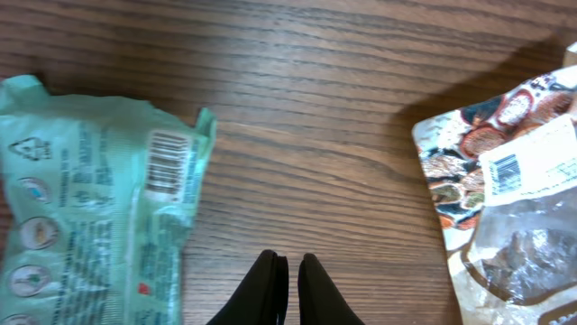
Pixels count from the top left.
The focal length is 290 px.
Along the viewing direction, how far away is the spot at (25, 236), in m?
0.113m

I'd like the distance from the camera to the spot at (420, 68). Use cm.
16.4cm

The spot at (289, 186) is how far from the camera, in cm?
16.3cm

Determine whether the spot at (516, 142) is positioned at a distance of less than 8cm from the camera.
No

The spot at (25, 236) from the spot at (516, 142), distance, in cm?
22.3cm

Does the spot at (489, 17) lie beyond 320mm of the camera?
No

